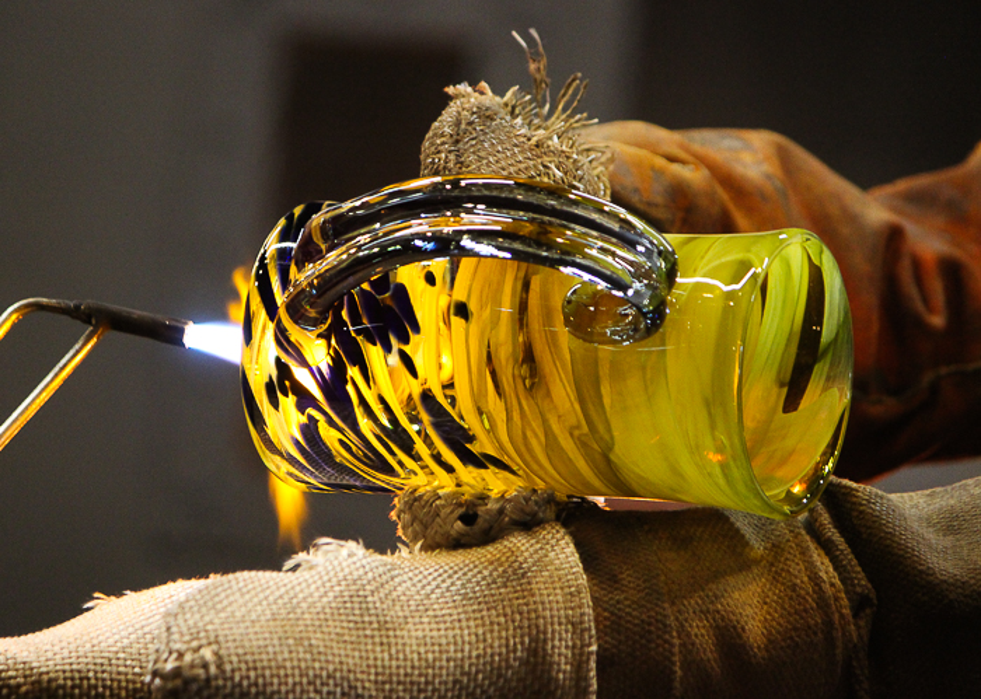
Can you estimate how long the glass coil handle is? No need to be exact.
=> 102 mm
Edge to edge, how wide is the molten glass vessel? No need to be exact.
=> 85 mm
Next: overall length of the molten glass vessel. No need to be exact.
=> 174 mm
